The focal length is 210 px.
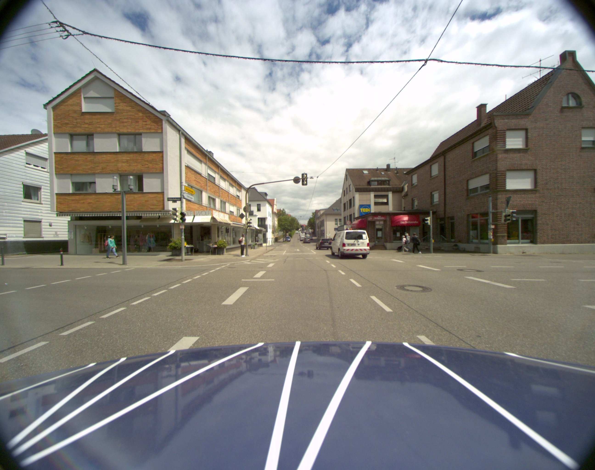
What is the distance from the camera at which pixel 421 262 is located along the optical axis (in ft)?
40.8

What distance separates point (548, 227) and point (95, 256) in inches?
1296

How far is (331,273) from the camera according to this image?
9021 millimetres

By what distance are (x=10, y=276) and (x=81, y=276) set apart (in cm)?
298

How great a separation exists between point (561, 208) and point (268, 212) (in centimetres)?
4002

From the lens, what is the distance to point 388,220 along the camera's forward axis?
72.6ft

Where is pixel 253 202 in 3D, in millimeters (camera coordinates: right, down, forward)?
(-9605, -7391, 44886)

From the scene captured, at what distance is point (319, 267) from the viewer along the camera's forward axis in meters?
10.9

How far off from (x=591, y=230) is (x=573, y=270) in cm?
1116

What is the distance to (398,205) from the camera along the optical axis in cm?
3790

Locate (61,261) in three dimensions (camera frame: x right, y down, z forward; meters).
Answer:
(-14.68, 1.49, 12.93)

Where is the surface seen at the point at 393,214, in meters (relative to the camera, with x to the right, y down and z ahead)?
(9.91, -2.41, 21.88)

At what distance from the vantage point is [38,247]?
17005 mm

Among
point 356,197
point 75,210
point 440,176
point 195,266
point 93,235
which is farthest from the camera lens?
point 356,197

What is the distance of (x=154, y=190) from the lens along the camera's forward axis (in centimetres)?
1439

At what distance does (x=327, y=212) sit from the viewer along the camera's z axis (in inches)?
2280

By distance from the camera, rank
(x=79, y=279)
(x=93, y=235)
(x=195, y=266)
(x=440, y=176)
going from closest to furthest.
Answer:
(x=79, y=279), (x=195, y=266), (x=93, y=235), (x=440, y=176)

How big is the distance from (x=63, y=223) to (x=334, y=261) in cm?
2434

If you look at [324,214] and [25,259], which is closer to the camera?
[25,259]

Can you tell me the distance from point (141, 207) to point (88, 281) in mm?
8140

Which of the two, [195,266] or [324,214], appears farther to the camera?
[324,214]

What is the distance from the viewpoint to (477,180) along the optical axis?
16.9m

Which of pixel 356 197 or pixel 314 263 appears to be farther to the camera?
pixel 356 197
